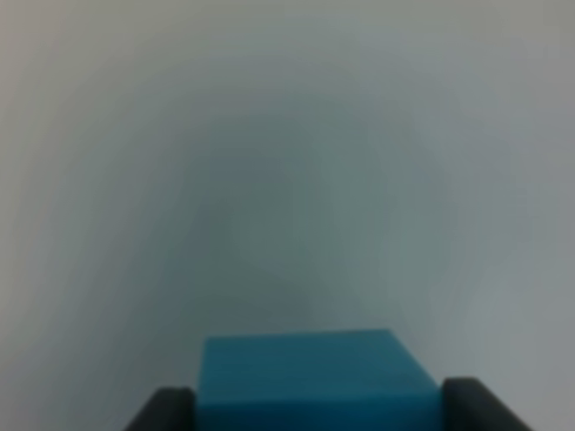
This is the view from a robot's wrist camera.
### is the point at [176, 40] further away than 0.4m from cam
No

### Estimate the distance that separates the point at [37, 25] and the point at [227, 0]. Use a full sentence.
The distance from the point at [37, 25] to the point at [227, 0] is 0.057m.

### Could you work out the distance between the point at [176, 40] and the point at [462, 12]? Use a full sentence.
As the crow flies, the point at [176, 40] to the point at [462, 12] is 0.102m.

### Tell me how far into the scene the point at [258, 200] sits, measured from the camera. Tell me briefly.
From the lens, the point at [258, 200] is about 0.239m away.

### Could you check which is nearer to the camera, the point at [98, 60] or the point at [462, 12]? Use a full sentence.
Of the point at [98, 60] and the point at [462, 12], the camera is closer to the point at [98, 60].

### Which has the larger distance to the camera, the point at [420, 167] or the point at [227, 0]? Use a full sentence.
Looking at the point at [420, 167] and the point at [227, 0], the one further back is the point at [420, 167].

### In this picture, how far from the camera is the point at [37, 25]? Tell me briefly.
From the lens, the point at [37, 25] is about 0.206m away.

